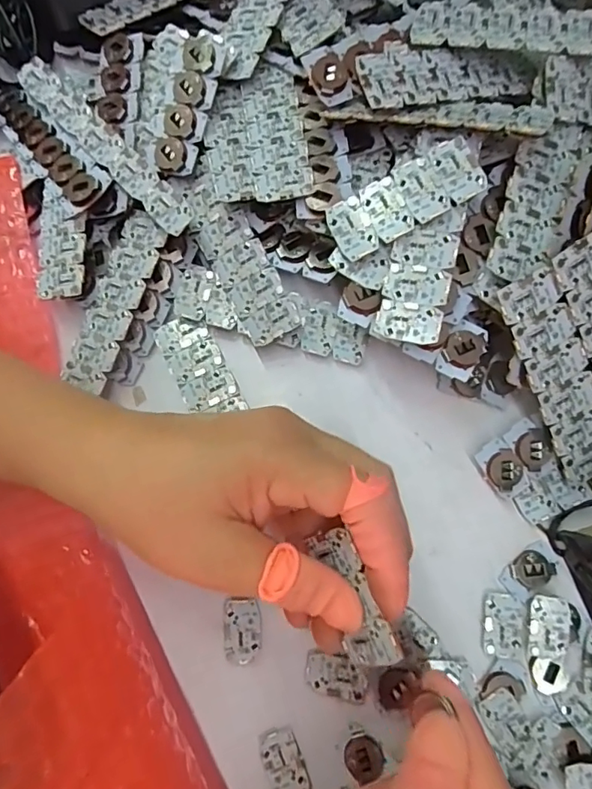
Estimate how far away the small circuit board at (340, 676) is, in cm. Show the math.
Edge pixels: (305, 667), (368, 685)
Physical span ≈ 3.2 cm
Span in the image = √((368 - 305)² + (685 - 667)²) = 66 px
Focal length ≈ 510 px
Depth = focal length × physical span / span in the image = 510 × 3.2 / 66 = 24.7 cm
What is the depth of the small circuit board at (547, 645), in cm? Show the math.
Edge pixels: (551, 596), (545, 695)
Physical span ≈ 4.8 cm
Span in the image = √((551 - 545)² + (695 - 596)²) = 99 px
Depth = focal length × physical span / span in the image = 510 × 4.8 / 99 = 24.7 cm
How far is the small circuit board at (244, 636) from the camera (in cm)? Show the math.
Edge pixels: (242, 599), (242, 665)
Physical span ≈ 3.3 cm
Span in the image = 665 - 599 = 66 px
Depth = focal length × physical span / span in the image = 510 × 3.3 / 66 = 25.5 cm
